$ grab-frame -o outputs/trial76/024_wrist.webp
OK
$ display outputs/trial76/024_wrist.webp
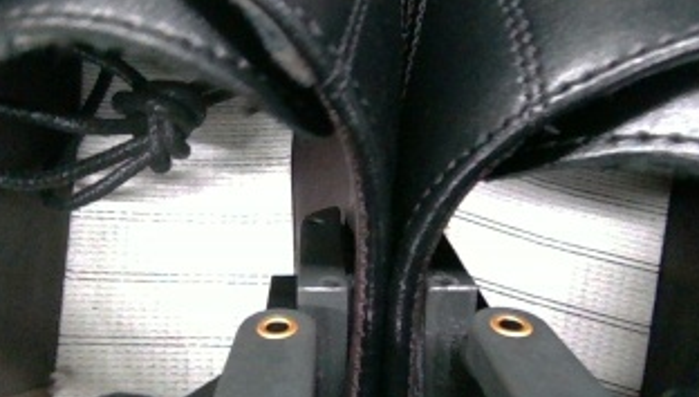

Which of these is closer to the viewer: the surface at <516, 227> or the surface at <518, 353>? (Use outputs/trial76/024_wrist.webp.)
surface at <518, 353>
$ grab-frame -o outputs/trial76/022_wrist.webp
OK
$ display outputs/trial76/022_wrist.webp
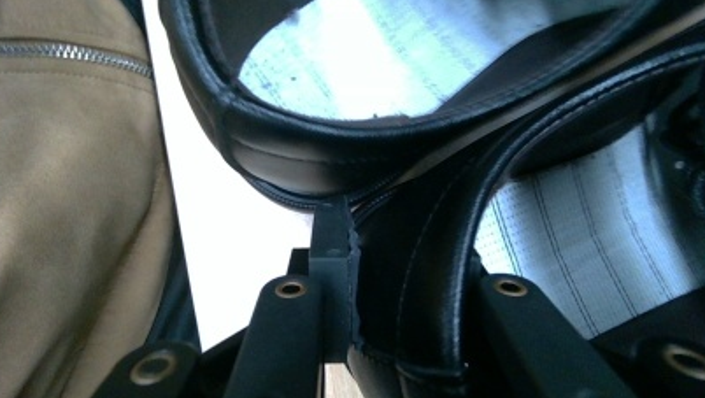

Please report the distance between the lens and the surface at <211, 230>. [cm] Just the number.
16.6
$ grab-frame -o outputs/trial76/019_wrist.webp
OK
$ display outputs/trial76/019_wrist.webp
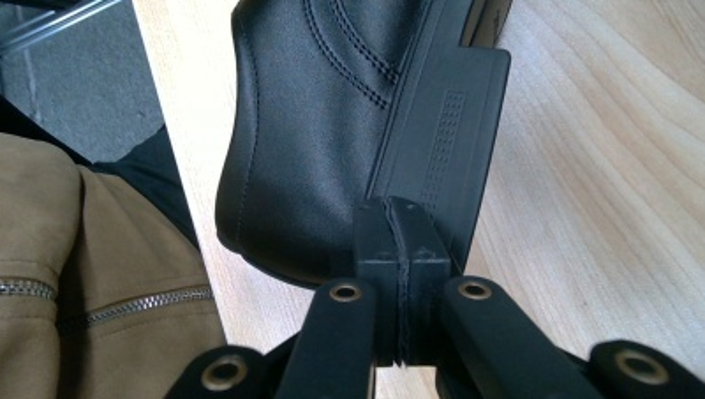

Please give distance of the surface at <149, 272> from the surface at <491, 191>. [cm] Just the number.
19.3
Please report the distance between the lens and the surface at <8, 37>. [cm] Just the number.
113.3
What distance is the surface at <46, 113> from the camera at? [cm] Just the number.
104.0
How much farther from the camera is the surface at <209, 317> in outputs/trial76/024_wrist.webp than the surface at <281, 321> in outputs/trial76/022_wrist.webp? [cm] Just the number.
14.0
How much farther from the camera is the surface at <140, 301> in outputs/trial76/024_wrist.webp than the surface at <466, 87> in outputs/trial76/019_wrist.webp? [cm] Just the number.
8.8
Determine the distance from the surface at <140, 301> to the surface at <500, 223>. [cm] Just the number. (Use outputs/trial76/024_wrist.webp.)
16.2
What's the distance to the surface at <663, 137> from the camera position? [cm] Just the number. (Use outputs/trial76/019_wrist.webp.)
17.3
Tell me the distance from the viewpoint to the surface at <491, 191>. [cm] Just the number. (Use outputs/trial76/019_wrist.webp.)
18.2
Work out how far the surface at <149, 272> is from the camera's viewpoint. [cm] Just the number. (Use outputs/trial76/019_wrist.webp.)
22.1
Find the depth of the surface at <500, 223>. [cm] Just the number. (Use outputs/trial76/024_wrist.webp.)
22.2
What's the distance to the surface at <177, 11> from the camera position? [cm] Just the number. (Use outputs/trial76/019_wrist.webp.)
24.7
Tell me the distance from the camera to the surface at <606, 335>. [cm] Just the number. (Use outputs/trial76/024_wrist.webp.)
22.3
